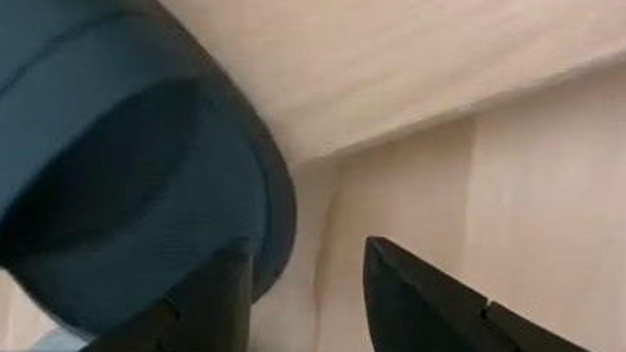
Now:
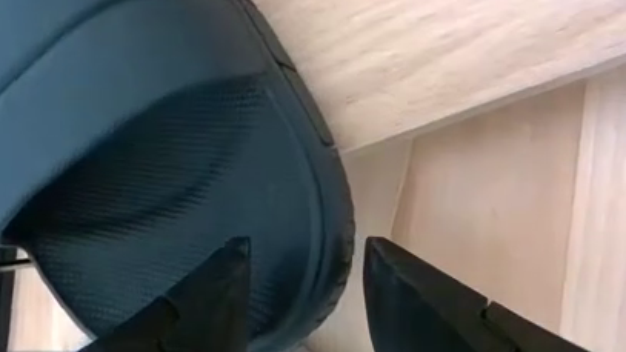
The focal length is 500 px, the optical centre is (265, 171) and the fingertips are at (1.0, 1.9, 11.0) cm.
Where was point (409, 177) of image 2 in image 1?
[335, 200]
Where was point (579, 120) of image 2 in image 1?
[468, 152]
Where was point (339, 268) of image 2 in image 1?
[274, 275]
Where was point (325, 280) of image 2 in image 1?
[263, 286]
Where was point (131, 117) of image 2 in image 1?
[97, 118]
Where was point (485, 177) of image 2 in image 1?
[396, 200]
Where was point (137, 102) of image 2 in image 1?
[103, 103]
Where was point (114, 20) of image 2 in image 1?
[80, 45]
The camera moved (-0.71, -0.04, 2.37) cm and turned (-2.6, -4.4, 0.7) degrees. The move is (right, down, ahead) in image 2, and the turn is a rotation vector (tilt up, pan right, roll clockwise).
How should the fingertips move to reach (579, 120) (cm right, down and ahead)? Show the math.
Same point in image 1: (468, 152)
Lens distortion: small
With the camera's turn undone = (468, 152) rotated by (2.6, 4.4, -0.7) degrees = (515, 125)
Parallax in x = 515 - 579 = -64 px
Pixels from centre = 515 - 265 = 250 px
Depth = (focal length · move right - pixels from centre · move ahead) / parallax = (500 · (-0.71) - 250 · 2.37) / (-64) = (-355 - 592.5) / (-64) = -947.5 / (-64) = 14.8 cm
Right of the camera = (x - centre x) · depth / focal length = (579 - 265) · 14.8 / 500 = 9.3 cm
Down from the camera = (y - centre y) · depth / focal length = (120 - 171) · 14.8 / 500 = -1.5 cm
From the fingertips = (right, down, depth) - fingertips = (9.3, -1.5, 14.8) - (1.0, 1.9, 11.0) = (8.3, -3.4, 3.8) cm
If I closed now, would that point be between the fingertips? no
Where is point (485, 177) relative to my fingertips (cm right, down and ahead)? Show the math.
Same point in image 1: (396, 200)
Lens distortion: small
With the camera's turn undone = (396, 200) rotated by (2.6, 4.4, -0.7) degrees = (438, 176)
Parallax in x = 438 - 485 = -47 px
Pixels from centre = 438 - 265 = 173 px
Depth = (focal length · move right - pixels from centre · move ahead) / parallax = (500 · (-0.71) - 173 · 2.37) / (-47) = (-355 - 410.01) / (-47) = -765.01 / (-47) = 16.3 cm
Right of the camera = (x - centre x) · depth / focal length = (485 - 265) · 16.3 / 500 = 7.2 cm
Down from the camera = (y - centre y) · depth / focal length = (177 - 171) · 16.3 / 500 = 0.2 cm
From the fingertips = (right, down, depth) - fingertips = (7.2, 0.2, 16.3) - (1.0, 1.9, 11.0) = (6.2, -1.7, 5.3) cm
If I closed now, would that point be between the fingertips? no
